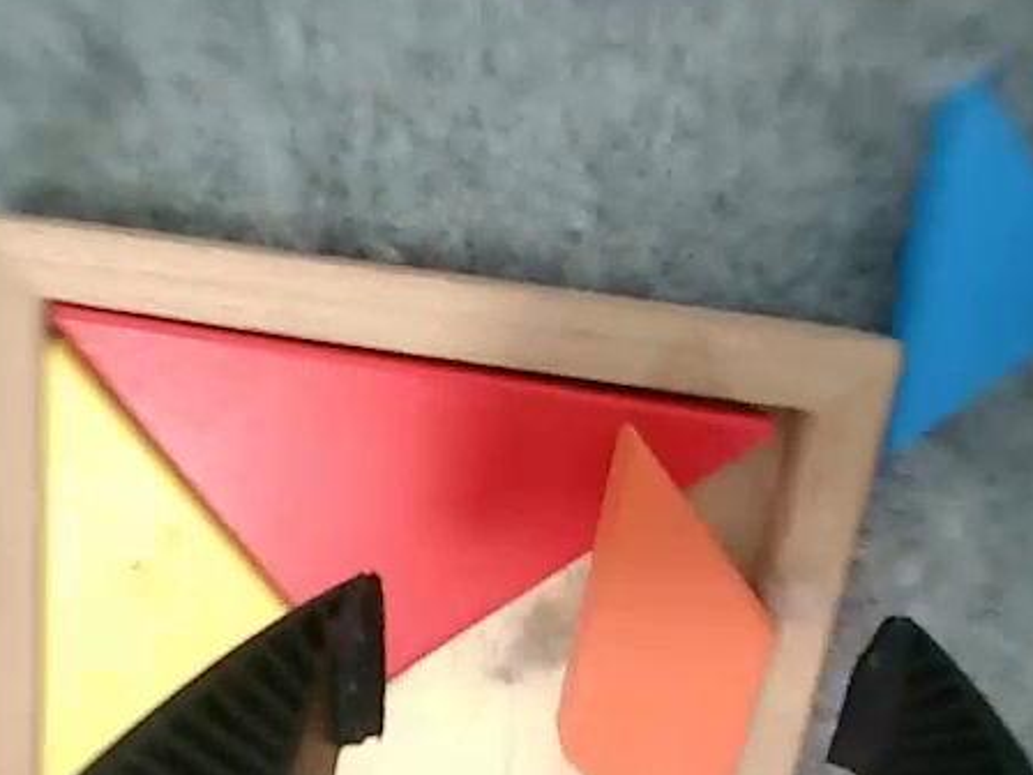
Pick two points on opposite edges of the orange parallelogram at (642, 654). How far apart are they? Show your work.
Physical span ≈ 2.7 cm
Edges: (572, 639), (761, 681)
Apparent span = √((761 − 572)² + (681 − 639)²) = 194 px
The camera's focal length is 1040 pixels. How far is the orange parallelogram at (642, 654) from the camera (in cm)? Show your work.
Depth = focal length × physical span ÷ apparent span = 1040 × 2.7 ÷ 194 = 14.5 cm
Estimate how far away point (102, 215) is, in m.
0.145
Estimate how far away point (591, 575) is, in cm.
14.0
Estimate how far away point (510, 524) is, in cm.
14.1
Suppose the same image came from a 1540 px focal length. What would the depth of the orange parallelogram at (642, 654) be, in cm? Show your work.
Depth = focal length × physical span ÷ apparent span = 1540 × 2.7 ÷ 194 = 21.4 cm
